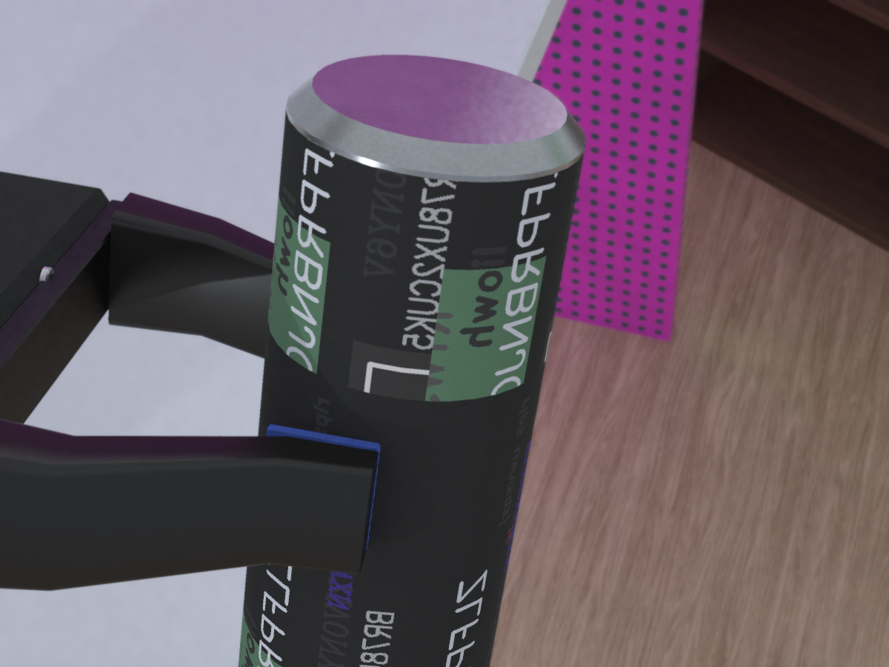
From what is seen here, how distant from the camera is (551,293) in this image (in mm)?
268

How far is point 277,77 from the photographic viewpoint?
722mm

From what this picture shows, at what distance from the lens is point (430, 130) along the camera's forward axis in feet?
0.81

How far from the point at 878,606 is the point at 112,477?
123.0 cm

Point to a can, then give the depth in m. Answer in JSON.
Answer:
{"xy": [413, 344], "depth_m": 0.255}

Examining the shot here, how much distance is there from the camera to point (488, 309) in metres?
0.26

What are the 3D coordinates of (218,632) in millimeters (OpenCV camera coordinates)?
(-82, 109, 546)

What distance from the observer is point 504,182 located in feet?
0.80

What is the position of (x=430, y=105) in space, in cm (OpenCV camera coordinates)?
(-0.2, -3.9, 25.8)

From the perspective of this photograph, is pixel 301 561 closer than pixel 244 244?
Yes

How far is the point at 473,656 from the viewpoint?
0.983ft

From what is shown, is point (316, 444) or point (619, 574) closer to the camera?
point (316, 444)

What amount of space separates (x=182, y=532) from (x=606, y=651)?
114.9 cm

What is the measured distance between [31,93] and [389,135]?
1.729 feet

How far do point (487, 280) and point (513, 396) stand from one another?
2.7cm

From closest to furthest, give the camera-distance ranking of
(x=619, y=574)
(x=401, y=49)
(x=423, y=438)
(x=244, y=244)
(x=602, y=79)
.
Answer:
(x=423, y=438) < (x=244, y=244) < (x=401, y=49) < (x=602, y=79) < (x=619, y=574)

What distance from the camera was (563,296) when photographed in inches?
61.55

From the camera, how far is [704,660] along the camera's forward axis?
53.07 inches
